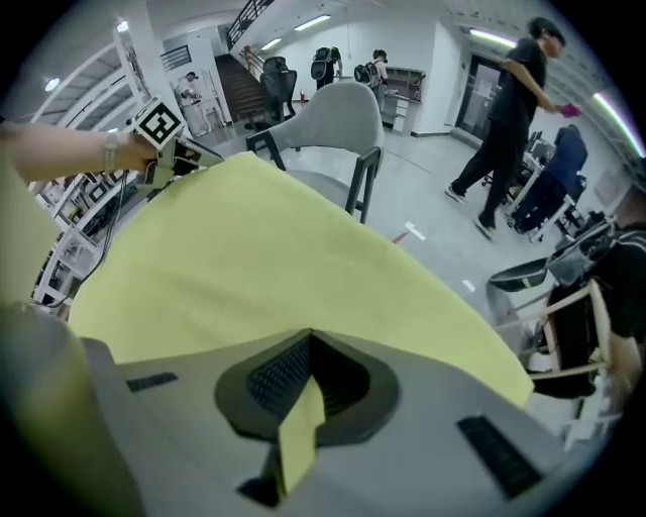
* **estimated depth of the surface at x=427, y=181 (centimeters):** 131.5
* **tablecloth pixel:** x=252, y=252
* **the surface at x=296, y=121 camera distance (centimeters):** 51.7
